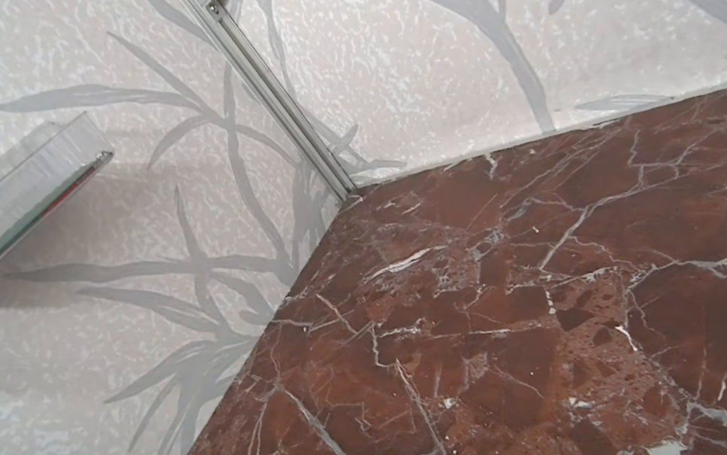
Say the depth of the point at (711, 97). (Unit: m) 0.536 m
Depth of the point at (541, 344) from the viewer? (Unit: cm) 44.7 cm
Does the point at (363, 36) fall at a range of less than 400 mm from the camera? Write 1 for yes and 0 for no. 0
